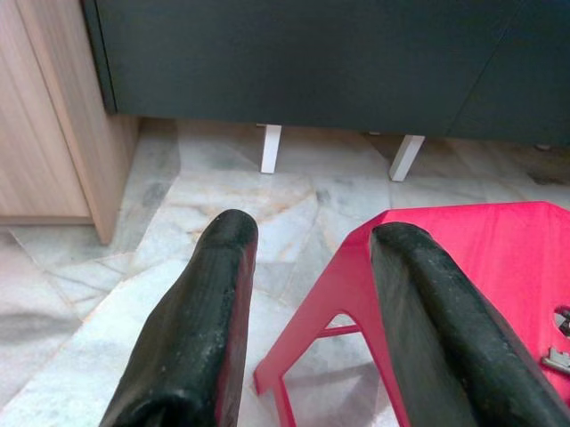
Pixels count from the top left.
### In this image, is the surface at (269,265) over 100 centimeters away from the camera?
No.

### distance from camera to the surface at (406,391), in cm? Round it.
8

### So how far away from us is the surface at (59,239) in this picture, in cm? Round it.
78

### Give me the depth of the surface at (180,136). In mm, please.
1088

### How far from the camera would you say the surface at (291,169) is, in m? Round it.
1.07

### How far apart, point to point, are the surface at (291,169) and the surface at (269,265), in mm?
355

